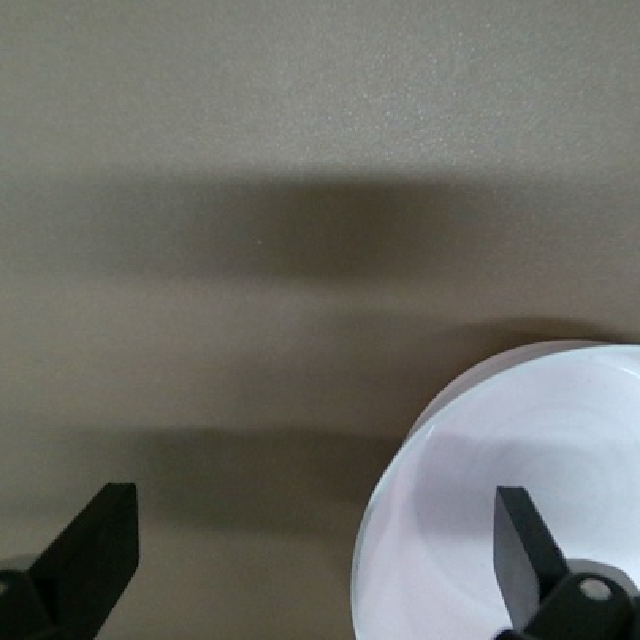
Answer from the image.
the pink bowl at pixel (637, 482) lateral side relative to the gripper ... right
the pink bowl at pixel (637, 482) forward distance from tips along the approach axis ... 1.9 centimetres
